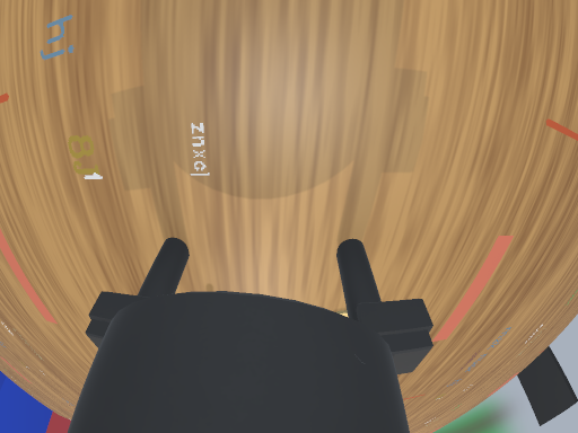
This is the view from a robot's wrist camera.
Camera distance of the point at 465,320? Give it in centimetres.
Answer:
It's roughly 14.6 centimetres from the lens.
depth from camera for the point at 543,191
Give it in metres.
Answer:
Somewhere near 0.094 metres.
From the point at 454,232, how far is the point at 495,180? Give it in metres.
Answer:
0.029 metres
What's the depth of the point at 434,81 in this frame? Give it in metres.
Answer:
Approximately 0.070 metres.
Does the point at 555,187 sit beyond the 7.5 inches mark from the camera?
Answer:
no
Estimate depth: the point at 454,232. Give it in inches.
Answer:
It's roughly 4.1 inches from the lens.
